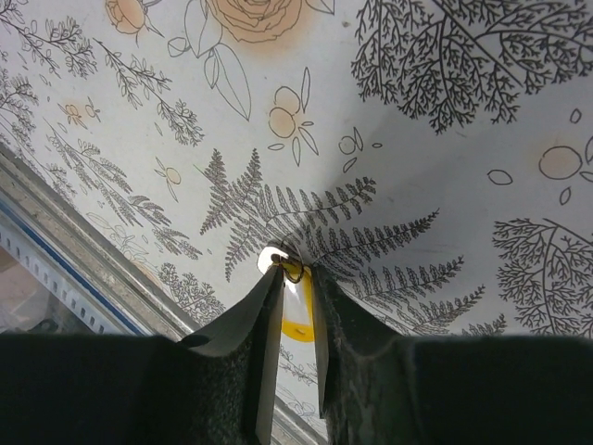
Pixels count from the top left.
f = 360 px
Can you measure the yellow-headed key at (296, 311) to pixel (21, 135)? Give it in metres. 0.191 m.
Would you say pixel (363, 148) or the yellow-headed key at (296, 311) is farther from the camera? The yellow-headed key at (296, 311).
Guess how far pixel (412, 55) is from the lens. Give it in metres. 0.094 m.
